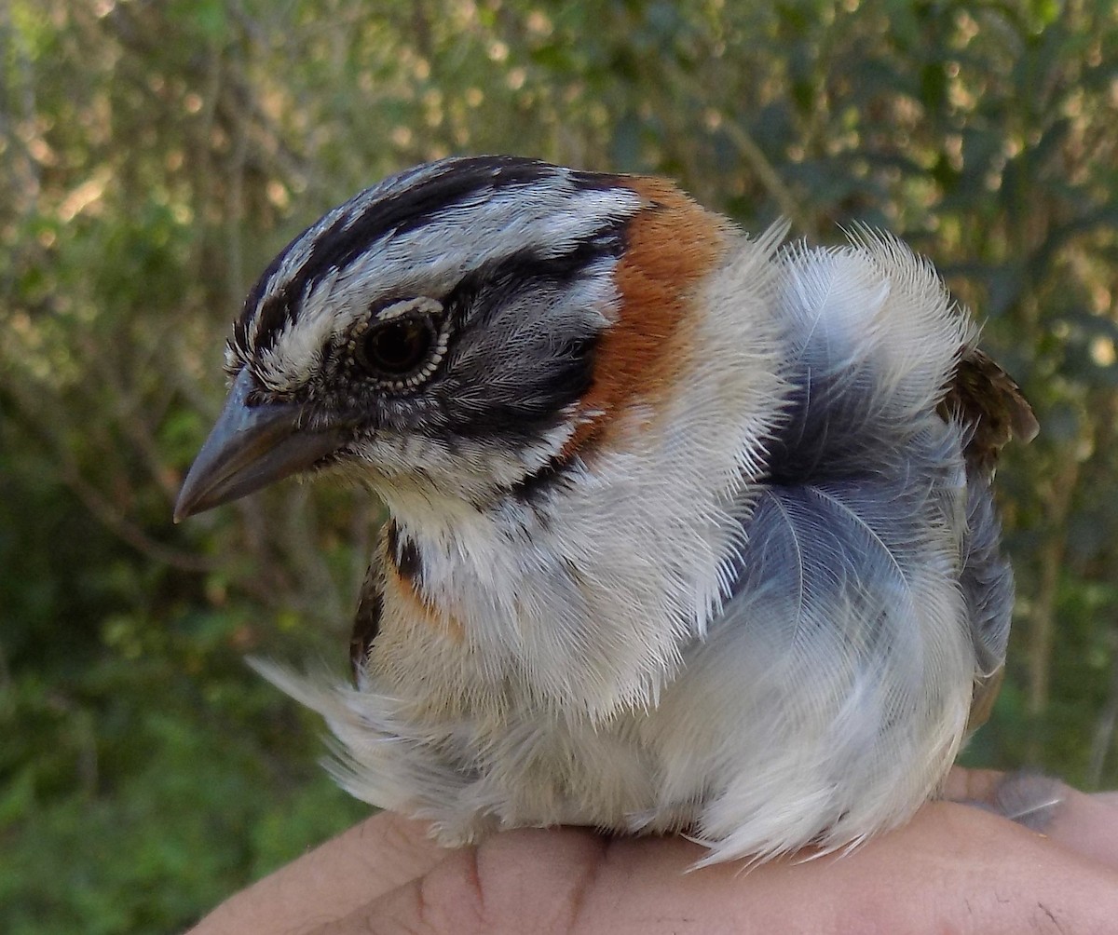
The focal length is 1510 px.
The width across the bird works out to five centimetres.
The distance between the lens and the bird is nine centimetres.
